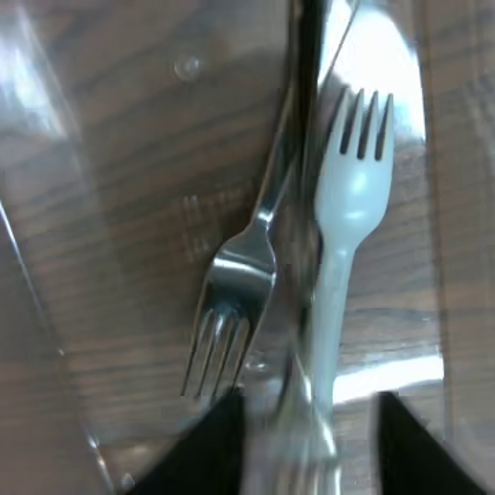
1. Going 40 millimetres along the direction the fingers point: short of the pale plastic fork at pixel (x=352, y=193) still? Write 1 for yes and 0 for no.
1
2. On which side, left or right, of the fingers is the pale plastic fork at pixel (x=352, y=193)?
right
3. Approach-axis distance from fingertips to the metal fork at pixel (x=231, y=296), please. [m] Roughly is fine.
0.07 metres
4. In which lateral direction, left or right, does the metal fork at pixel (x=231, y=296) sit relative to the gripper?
left
